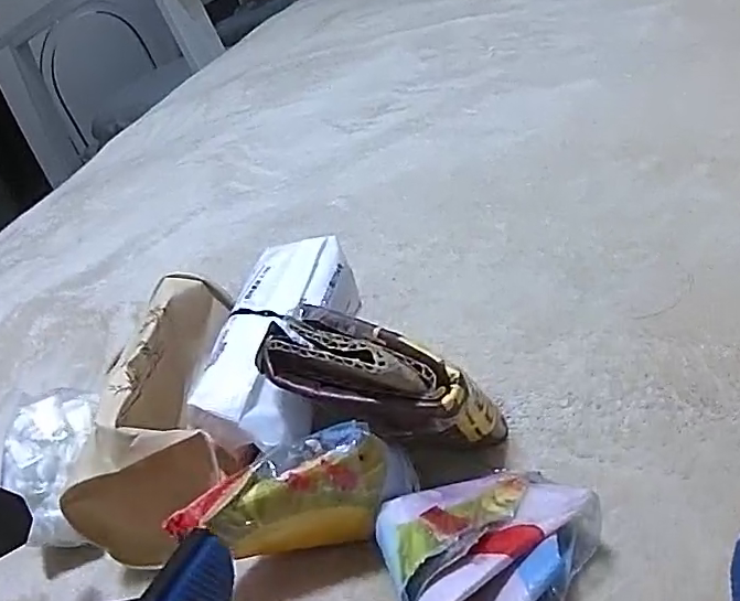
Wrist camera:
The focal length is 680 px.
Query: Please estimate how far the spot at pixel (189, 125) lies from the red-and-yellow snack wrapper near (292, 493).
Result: 56.8 centimetres
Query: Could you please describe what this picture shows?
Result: A small pile of packets, colourful plastic-wrapped items and folded brown material lies on a pale, soft-looking surface, with a white framed structure in the background.
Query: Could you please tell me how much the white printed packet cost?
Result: I'm sorry, but the photo doesn't show what the packet cost.
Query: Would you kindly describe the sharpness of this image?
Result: Somewhat soft and slightly blurry.
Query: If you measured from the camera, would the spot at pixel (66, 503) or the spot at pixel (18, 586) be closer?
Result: the spot at pixel (66, 503)
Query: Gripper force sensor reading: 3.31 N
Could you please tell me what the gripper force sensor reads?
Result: It reads 3.31 N.
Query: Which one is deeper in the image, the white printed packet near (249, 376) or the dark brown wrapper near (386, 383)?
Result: the white printed packet
